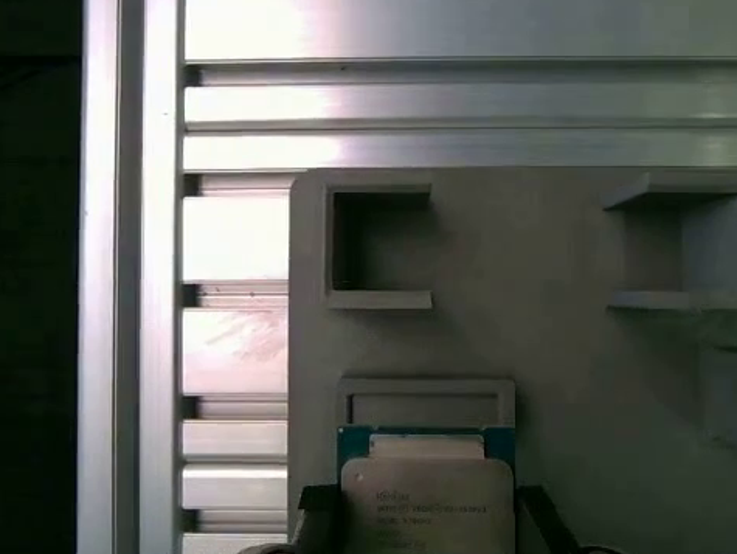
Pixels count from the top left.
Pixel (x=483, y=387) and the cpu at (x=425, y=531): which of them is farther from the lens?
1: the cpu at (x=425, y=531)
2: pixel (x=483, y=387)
2
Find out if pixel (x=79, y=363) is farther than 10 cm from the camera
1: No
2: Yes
2
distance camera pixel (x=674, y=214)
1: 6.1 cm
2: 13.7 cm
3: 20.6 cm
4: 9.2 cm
3
